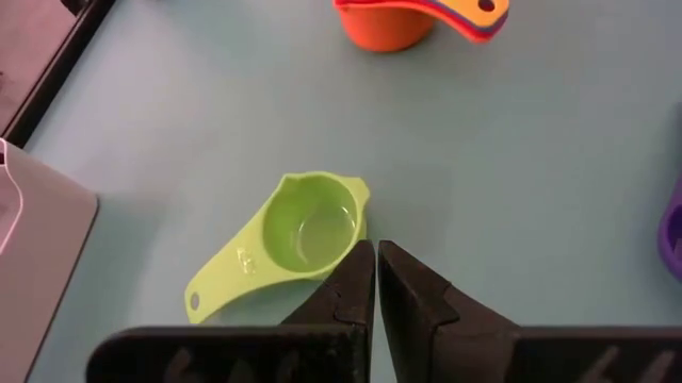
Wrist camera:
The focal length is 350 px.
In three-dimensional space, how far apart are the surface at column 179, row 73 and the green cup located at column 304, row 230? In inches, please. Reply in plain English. distance from the surface at column 179, row 73 to the green cup located at column 304, row 230 is roughly 9.8 inches
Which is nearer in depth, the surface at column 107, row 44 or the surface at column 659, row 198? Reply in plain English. In the depth comparison of the surface at column 107, row 44 and the surface at column 659, row 198, the closer one is the surface at column 659, row 198.
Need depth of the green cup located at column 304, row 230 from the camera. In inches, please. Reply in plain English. Measured from the camera, the green cup located at column 304, row 230 is 9.0 inches away.
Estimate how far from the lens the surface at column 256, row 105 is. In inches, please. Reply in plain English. Relative to the camera, the surface at column 256, row 105 sits at a depth of 12.0 inches.
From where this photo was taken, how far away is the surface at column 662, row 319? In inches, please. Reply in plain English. Looking through the camera, the surface at column 662, row 319 is about 6.4 inches away.
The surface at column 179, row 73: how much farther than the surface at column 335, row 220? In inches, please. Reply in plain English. The depth of the surface at column 179, row 73 exceeds that of the surface at column 335, row 220 by 5.2 inches.
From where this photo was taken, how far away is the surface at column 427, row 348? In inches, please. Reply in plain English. The distance from the camera to the surface at column 427, row 348 is 2.4 inches.
